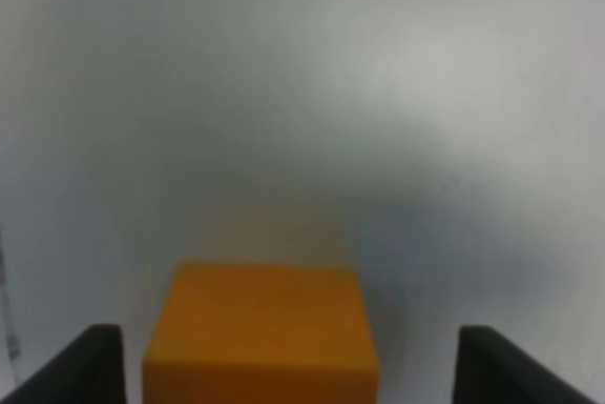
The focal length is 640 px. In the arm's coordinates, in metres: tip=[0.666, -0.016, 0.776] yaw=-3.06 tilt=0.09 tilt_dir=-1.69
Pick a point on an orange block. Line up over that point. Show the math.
Orange block: pixel (261, 351)
Where the gripper would land: (292, 348)
Gap right in the picture ≈ -0.006 m
Gap up in the picture ≈ 0.011 m
Picture right, in the arm's axes = (cos(yaw), sin(yaw)) = (cos(-3.06), sin(-3.06)) = (-0.997, -0.082)
Picture up, in the arm's axes = (-sin(yaw), cos(yaw)) = (0.082, -0.997)
Move = gap right * picture right + gap up * picture up = -0.006 * (-0.997, -0.082) + 0.011 * (0.082, -0.997) = (0.007, -0.010) m
Target = tip + move = (0.666, -0.016) + (0.007, -0.010) = (0.673, -0.026) m
Distance to move = sqrt(0.007^2 + (-0.010)^2) = 0.012 m
Lined up to begin with (within 0.02 m)? 0.012 < 0.02, so yes
